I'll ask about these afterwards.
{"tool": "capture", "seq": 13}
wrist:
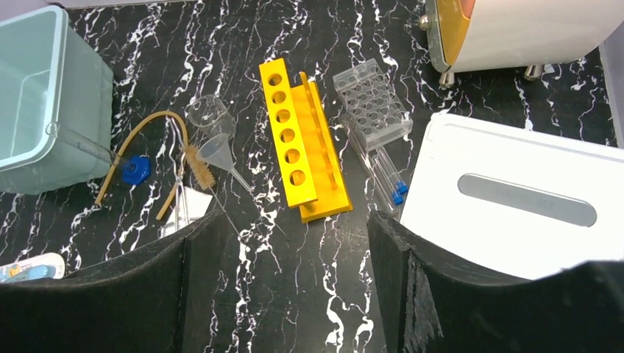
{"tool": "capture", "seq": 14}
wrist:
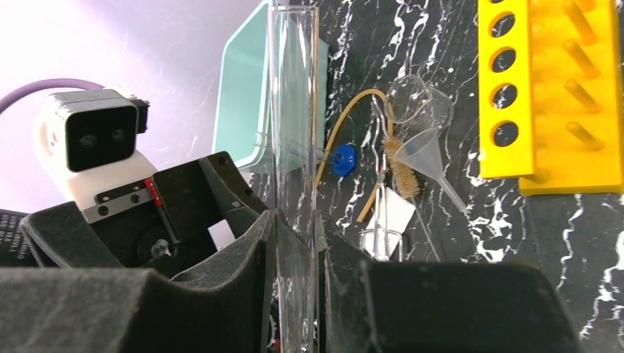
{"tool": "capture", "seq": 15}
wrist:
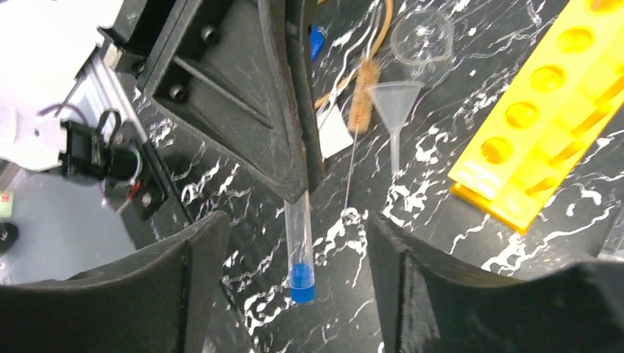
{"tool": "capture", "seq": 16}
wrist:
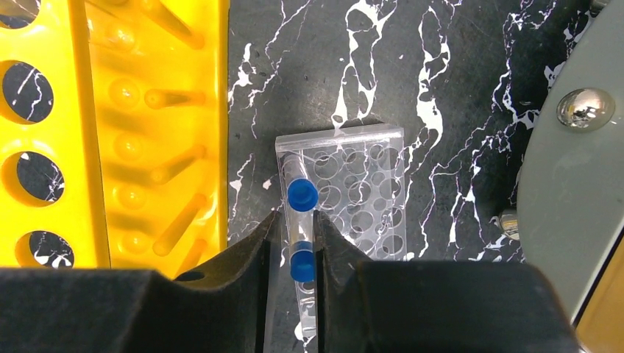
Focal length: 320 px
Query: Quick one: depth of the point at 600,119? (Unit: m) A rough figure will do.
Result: 0.16
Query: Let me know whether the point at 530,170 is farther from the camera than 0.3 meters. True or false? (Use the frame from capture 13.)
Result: True.
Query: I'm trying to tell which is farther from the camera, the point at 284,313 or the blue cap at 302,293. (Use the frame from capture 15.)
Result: point at 284,313
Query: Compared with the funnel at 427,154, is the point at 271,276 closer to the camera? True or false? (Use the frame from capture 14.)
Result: True.
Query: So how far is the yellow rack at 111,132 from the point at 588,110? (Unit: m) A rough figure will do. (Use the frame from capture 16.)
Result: 0.26
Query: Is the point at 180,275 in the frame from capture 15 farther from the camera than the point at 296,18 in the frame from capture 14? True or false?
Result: False.
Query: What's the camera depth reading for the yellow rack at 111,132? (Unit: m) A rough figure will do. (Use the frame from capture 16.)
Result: 0.19
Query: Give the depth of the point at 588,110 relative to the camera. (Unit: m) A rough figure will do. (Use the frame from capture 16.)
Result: 0.16
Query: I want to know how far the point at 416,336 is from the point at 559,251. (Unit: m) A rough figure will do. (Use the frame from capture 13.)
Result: 0.43
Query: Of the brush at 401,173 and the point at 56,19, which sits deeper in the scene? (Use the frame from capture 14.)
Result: point at 56,19
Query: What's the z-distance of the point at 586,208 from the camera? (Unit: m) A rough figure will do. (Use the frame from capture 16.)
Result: 0.16
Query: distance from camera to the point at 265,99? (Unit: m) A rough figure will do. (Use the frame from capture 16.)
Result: 0.21
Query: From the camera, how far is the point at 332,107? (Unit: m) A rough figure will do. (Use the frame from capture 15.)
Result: 0.41
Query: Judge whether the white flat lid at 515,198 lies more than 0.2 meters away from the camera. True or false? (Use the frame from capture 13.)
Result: True.
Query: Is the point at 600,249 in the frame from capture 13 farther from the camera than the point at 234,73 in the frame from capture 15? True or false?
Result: True.
